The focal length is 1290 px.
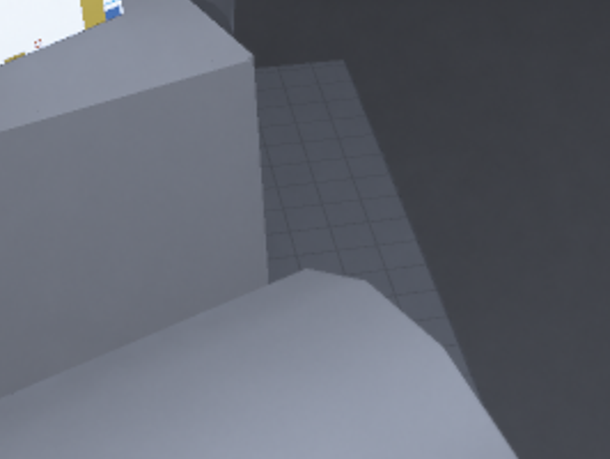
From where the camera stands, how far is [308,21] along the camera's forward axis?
281.1 centimetres

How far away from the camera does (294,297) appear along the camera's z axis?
0.252 metres

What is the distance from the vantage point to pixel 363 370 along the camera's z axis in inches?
8.99

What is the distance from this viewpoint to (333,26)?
2.792 m

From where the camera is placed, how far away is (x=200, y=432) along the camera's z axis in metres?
0.218
